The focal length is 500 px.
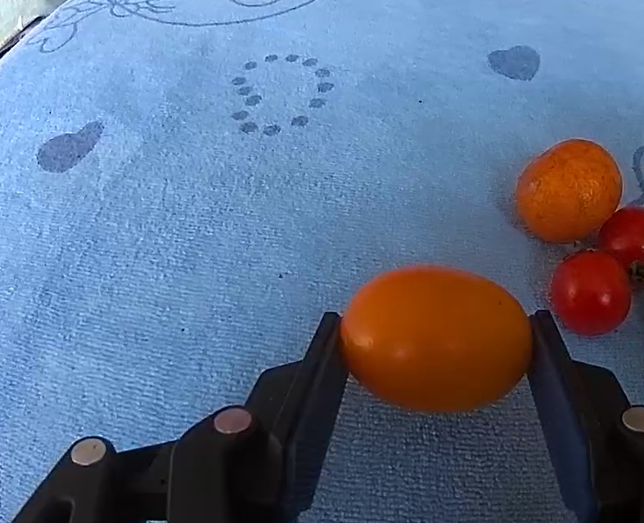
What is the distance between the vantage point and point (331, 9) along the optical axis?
0.282m

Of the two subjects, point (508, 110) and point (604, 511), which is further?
point (508, 110)

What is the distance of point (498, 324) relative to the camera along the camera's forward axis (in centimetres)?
10.4

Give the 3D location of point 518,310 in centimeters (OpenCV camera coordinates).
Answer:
(4.4, 1.2, 10.8)

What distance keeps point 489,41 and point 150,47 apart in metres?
0.199

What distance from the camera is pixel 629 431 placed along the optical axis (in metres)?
0.068

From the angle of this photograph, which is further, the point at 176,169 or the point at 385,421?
the point at 176,169

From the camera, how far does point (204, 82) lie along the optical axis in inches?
9.42

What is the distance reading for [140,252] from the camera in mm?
174

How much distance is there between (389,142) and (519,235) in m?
0.068

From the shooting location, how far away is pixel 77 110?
0.230 metres

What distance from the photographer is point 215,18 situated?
282 millimetres

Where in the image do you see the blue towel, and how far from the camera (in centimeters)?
(197, 229), 18.0 centimeters

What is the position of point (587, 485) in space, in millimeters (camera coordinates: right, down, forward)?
(38, 36, 65)

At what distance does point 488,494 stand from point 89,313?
0.135 meters

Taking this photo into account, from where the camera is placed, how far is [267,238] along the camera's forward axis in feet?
0.579

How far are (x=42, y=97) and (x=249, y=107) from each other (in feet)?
0.416

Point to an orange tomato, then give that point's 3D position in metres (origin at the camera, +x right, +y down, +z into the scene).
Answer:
(436, 339), at (0.023, 0.016, 0.101)

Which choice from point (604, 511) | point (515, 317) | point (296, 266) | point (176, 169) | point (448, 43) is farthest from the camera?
point (448, 43)
